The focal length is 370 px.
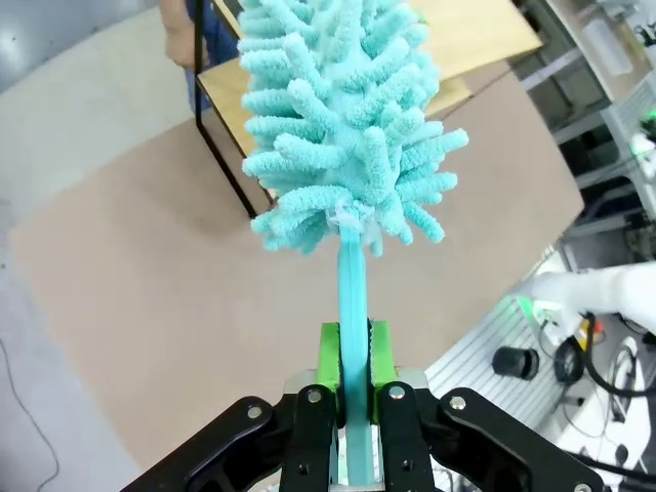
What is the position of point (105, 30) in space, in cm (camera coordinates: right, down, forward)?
(-108.6, -107.4, 133.9)

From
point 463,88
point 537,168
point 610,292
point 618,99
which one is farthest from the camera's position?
point 618,99

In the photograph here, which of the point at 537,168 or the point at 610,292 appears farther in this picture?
the point at 537,168

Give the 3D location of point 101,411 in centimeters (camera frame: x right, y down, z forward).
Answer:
(-36.5, 25.6, 48.1)

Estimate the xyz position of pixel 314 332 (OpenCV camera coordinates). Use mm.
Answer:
(-25, 134, 607)

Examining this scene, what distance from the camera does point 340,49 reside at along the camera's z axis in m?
0.11

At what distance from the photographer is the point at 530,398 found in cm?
91.0

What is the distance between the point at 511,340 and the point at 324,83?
98.2 centimetres

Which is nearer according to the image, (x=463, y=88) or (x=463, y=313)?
(x=463, y=88)

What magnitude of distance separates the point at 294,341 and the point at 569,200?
801 mm

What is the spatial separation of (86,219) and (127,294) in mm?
142

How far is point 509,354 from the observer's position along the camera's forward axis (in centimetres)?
84.6

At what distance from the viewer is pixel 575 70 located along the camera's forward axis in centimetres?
191.3

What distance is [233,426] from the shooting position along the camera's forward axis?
9.2cm

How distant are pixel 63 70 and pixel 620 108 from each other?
2.71 metres

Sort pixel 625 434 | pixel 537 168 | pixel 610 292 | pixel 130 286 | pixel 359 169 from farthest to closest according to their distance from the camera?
pixel 625 434 > pixel 537 168 > pixel 610 292 > pixel 130 286 > pixel 359 169

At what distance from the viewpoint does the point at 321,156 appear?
0.359 ft

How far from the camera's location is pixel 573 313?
2.762 ft

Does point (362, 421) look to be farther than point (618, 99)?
No

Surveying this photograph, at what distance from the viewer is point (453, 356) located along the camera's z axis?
0.84 metres

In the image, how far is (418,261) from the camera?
682mm

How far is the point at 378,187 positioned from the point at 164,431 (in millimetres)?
575

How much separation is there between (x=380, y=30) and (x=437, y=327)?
0.63 m
